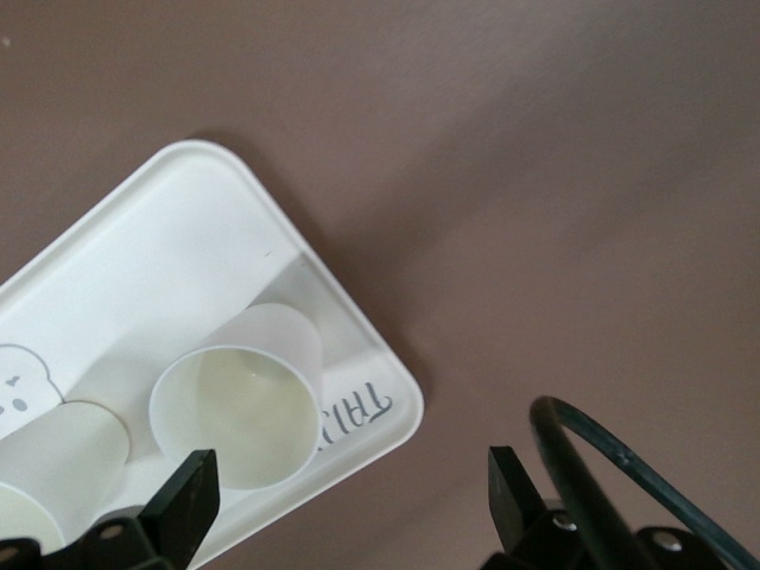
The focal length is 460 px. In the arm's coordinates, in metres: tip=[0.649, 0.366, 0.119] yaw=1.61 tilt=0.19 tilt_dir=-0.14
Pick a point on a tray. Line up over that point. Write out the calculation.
Tray: at (188, 244)
Going straight down, the gripper lands at: (368, 329)
Error right in the picture ≈ -0.102 m
Error up in the picture ≈ 0.053 m
Picture right, in the arm's axes = (cos(yaw), sin(yaw)) = (cos(1.61), sin(1.61)) = (-0.039, 0.999)
Picture up, in the arm's axes = (-sin(yaw), cos(yaw)) = (-0.999, -0.039)
Move = error right × picture right + error up × picture up = -0.102 × (-0.039, 0.999) + 0.053 × (-0.999, -0.039) = (-0.049, -0.104) m
Goal = tip + move = (0.649, 0.366) + (-0.049, -0.104) = (0.600, 0.262) m
Length of the move = √((-0.049)² + (-0.104)²) = 0.115 m
Lined up before the move (within 0.02 m)? 0.115 ≥ 0.02, so no
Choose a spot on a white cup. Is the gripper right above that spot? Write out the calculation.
White cup: at (241, 394)
Going straight down, the gripper lands at: (368, 329)
Error right in the picture ≈ -0.081 m
Error up in the picture ≈ -0.044 m
Picture right, in the arm's axes = (cos(yaw), sin(yaw)) = (cos(1.61), sin(1.61)) = (-0.039, 0.999)
Picture up, in the arm's axes = (-sin(yaw), cos(yaw)) = (-0.999, -0.039)
Move = error right × picture right + error up × picture up = -0.081 × (-0.039, 0.999) + (-0.044) × (-0.999, -0.039) = (0.047, -0.079) m
Goal = tip + move = (0.649, 0.366) + (0.047, -0.079) = (0.696, 0.287) m
Length of the move = √(0.047² + (-0.079)²) = 0.092 m
Lined up (within 0.02 m)? 0.092 ≥ 0.02, so no
